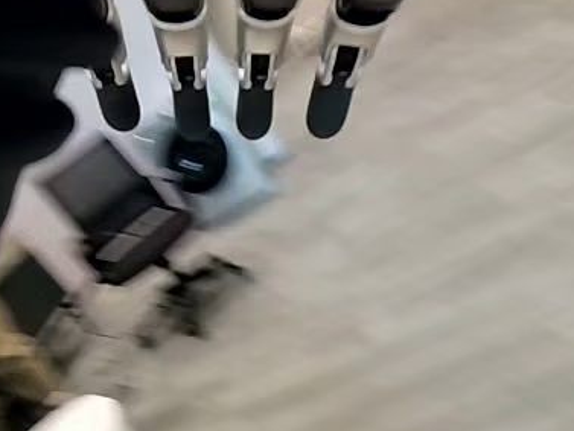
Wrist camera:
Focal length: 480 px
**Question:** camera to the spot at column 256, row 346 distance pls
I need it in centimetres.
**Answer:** 148.3

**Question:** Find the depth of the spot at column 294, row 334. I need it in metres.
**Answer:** 1.452

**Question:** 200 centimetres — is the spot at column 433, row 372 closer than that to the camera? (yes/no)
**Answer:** yes

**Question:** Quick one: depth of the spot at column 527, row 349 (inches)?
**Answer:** 45.1

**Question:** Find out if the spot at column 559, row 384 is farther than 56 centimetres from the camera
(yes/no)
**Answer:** yes

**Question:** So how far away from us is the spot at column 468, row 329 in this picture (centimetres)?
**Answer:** 123.6

